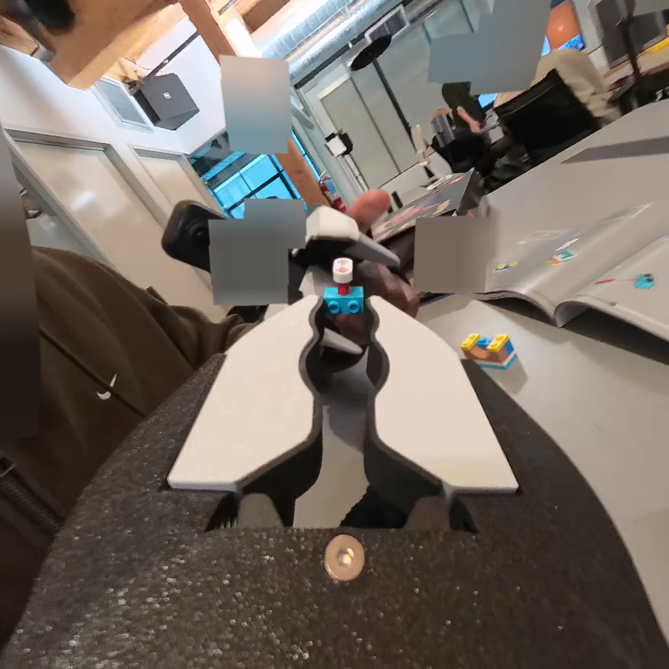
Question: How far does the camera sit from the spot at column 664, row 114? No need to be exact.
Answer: 20 inches.

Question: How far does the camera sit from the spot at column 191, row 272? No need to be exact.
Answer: 128 inches.

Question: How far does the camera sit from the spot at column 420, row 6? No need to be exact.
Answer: 185 inches.

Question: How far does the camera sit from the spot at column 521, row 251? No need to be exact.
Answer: 15 inches.

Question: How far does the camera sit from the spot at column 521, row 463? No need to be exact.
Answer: 3 inches.

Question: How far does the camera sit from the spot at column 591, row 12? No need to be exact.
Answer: 58 inches.

